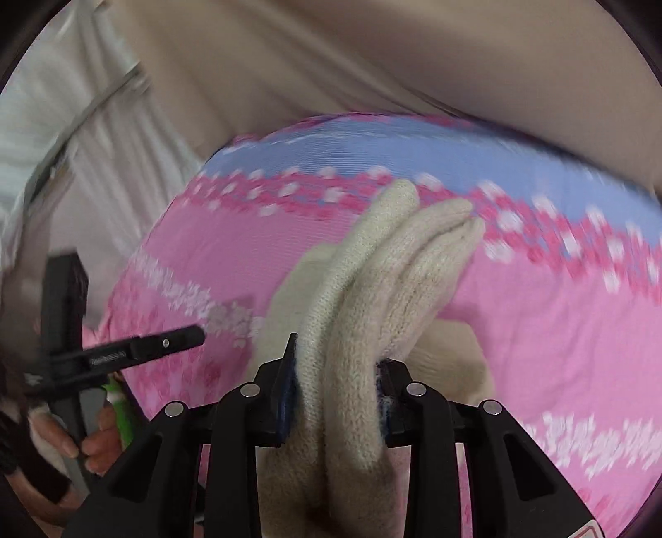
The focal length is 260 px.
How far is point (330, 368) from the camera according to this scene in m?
0.087

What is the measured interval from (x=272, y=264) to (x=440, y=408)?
1.142 ft

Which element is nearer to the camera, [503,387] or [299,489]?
[299,489]

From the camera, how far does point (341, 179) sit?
1.390 feet

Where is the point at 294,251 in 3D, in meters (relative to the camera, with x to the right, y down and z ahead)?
(-0.058, -0.041, 0.385)

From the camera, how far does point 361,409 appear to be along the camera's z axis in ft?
0.247

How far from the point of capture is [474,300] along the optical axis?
259mm

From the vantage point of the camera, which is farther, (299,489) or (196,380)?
(196,380)

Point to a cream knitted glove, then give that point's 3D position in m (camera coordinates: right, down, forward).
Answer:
[372,290], at (0.016, 0.005, 0.100)

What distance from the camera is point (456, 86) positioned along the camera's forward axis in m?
0.311

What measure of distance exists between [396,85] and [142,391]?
0.774 m

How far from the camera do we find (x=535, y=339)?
0.691 ft

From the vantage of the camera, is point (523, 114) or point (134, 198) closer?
point (523, 114)

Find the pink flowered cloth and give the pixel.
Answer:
(559,330)

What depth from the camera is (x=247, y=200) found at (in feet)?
1.621

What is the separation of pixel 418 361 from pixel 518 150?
40.0 cm

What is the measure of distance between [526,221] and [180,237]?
0.690m

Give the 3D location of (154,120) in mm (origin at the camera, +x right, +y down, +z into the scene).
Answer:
(-615, -545, 593)

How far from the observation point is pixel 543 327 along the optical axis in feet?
0.693
